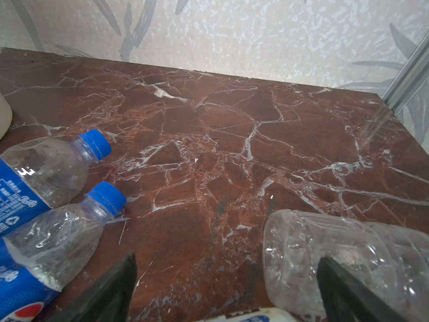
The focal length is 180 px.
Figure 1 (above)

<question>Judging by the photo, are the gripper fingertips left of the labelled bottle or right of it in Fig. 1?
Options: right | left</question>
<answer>right</answer>
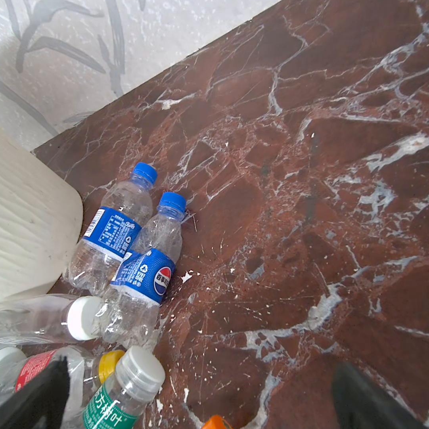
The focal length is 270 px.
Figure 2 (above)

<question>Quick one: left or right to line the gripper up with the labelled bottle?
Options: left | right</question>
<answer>left</answer>
